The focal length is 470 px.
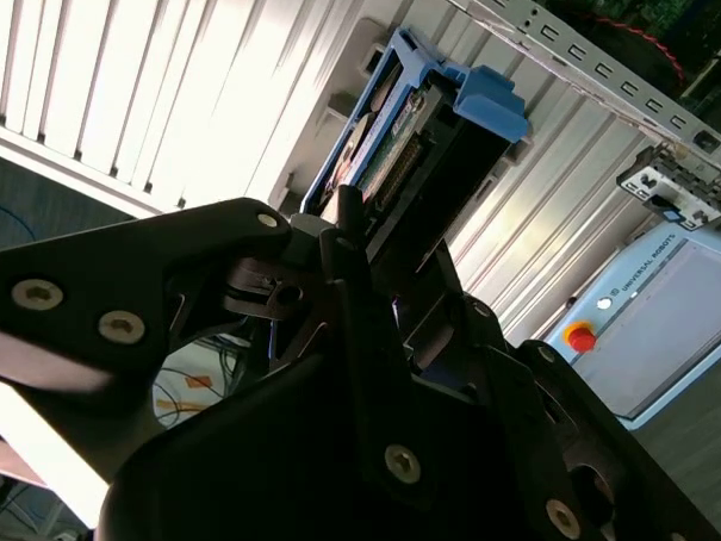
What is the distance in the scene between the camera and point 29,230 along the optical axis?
4.916ft

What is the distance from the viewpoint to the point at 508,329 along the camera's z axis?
630 mm

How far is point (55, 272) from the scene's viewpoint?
0.238 feet

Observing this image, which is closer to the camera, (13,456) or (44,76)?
(13,456)

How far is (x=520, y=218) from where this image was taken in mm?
544

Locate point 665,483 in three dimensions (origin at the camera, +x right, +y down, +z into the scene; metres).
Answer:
(0.062, 0.043, 0.096)

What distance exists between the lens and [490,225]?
549 millimetres

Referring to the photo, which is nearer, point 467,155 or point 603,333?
point 467,155

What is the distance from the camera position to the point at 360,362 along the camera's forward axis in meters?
0.082

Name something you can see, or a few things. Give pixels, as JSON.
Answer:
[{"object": "disk", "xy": [406, 142]}]

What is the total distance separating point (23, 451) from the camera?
7.2 cm

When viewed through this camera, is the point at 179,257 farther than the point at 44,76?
No

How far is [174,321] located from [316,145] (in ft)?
1.386

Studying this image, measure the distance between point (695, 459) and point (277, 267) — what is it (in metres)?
2.612

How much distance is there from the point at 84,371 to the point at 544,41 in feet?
1.025

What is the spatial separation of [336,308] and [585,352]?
0.590 metres

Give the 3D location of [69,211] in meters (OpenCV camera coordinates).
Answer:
(-0.916, -0.186, 1.458)

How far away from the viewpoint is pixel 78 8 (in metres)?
0.433
